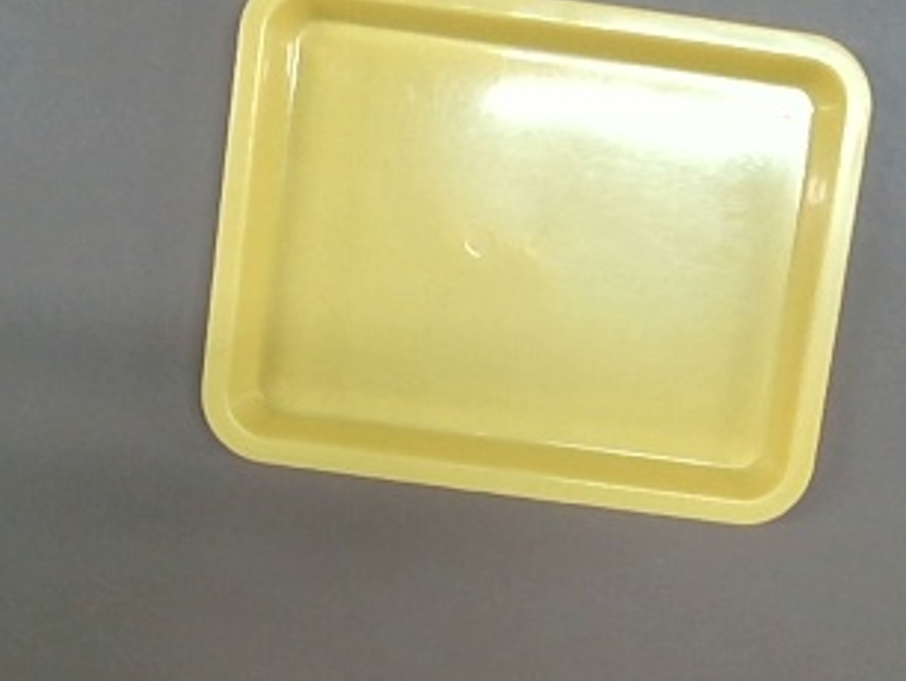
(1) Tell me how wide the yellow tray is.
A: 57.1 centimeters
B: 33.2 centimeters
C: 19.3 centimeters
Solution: B: 33.2 centimeters
